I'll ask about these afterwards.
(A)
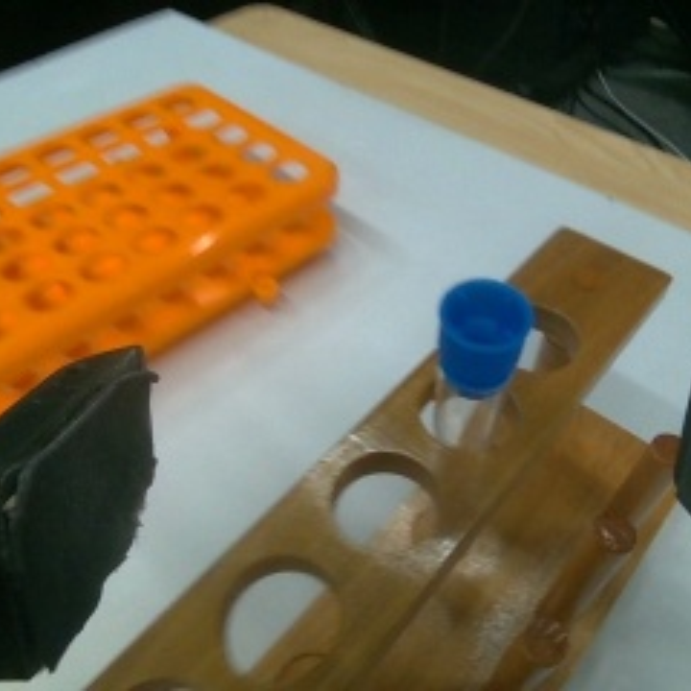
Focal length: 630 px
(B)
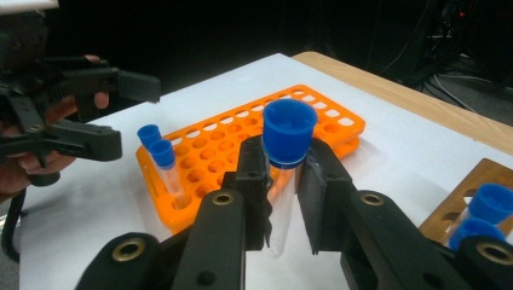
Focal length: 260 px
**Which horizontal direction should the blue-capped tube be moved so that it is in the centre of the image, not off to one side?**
Right.

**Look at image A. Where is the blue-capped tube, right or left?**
Right.

